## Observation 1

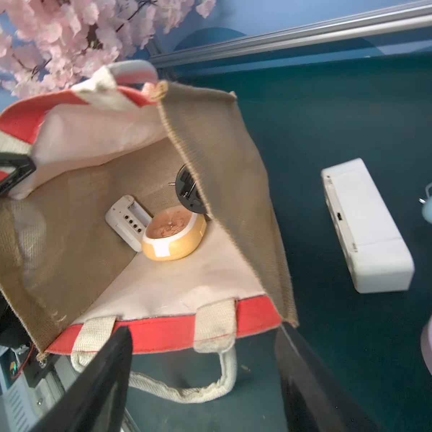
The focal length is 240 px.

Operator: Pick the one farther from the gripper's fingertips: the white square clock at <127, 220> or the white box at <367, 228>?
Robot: The white square clock
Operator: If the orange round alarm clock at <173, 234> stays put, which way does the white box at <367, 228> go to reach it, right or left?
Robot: Left
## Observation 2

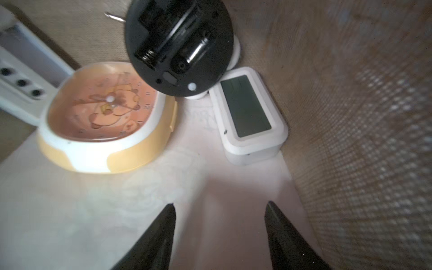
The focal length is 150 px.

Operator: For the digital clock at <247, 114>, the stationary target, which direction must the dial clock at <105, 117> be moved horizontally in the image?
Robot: Right
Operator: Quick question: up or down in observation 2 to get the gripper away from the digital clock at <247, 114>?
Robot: Down
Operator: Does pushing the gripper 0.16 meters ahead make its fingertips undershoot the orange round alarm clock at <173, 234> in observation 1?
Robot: Yes
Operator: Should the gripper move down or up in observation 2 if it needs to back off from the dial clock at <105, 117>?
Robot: Down
